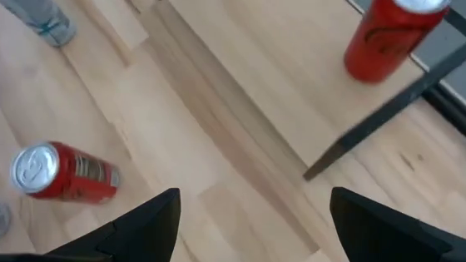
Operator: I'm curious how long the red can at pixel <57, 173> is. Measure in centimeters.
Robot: 12.7 centimeters
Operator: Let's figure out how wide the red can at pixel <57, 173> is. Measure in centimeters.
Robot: 6.2 centimeters
